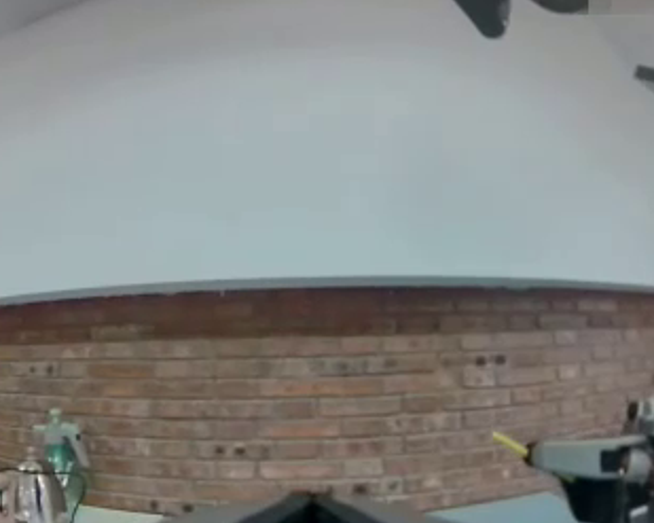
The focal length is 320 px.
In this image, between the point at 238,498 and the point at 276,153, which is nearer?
the point at 238,498

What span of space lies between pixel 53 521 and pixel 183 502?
0.347 metres

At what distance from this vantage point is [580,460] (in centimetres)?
20.1

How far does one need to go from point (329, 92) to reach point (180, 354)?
90.7cm

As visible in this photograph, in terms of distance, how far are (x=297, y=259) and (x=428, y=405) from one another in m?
0.536

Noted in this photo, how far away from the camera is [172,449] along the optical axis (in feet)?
2.377

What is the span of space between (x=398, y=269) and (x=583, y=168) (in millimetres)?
825

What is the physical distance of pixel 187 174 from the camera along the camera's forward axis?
872 millimetres

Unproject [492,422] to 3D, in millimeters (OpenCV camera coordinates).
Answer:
(492, 445, 805)

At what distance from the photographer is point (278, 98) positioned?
38.64 inches

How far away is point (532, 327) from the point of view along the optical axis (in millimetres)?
917

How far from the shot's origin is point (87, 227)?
808mm

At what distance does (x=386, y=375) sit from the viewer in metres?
0.836

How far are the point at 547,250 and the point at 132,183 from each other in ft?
3.951

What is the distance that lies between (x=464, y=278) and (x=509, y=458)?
1.822 ft

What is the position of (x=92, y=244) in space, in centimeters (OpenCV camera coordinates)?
(-65.1, -7.6, 79.0)

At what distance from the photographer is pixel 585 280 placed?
840 millimetres

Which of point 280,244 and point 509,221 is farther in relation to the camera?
point 509,221

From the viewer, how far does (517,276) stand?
2.695ft

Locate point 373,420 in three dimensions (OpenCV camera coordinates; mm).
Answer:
(131, 421, 790)
